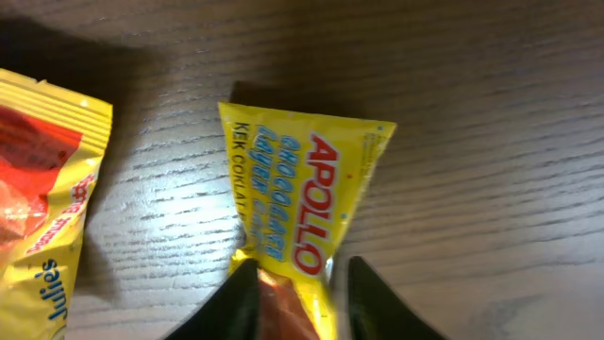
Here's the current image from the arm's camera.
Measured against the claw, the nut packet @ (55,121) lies left.
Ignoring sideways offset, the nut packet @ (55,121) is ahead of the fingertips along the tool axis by 0.6cm.
